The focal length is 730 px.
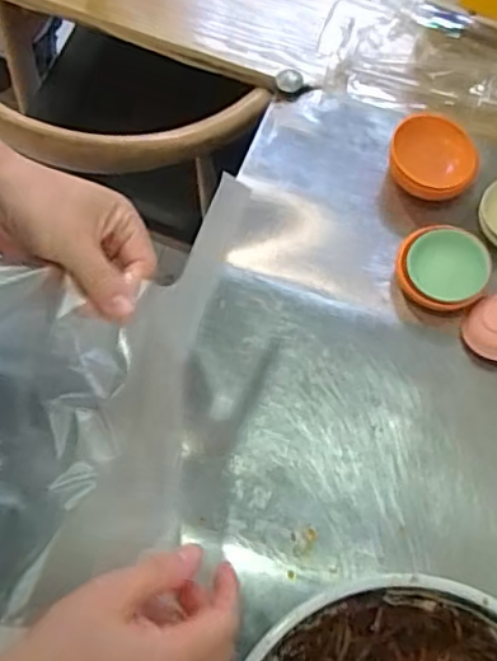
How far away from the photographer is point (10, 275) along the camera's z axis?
18.25 inches

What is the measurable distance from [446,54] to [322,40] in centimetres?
15.5

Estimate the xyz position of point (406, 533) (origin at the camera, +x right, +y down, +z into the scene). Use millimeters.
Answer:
(151, 193, 716)

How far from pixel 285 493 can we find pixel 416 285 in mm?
248

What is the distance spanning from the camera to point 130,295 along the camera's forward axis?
0.448m

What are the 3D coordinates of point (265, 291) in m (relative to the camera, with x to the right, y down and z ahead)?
(0.018, -0.043, 0.795)

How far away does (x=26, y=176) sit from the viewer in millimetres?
451

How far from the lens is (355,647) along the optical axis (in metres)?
0.626

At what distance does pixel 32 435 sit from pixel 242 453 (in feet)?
1.059

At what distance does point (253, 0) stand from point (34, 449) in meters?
0.746

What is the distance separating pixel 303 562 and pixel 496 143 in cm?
52.5

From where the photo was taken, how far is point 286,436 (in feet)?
2.431

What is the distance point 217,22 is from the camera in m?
0.959

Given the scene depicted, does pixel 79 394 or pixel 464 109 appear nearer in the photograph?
pixel 79 394

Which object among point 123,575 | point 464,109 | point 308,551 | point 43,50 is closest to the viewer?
point 123,575

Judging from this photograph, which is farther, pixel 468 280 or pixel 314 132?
pixel 314 132

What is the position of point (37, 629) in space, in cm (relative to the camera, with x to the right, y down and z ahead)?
(-11.2, 15.8, 40.0)

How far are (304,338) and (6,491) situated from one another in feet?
1.293

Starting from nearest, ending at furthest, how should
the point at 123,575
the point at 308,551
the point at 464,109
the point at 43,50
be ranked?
the point at 123,575 → the point at 308,551 → the point at 464,109 → the point at 43,50

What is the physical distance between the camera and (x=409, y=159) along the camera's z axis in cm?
80.0

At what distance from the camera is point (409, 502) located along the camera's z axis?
0.729 meters

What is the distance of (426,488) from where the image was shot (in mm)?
740
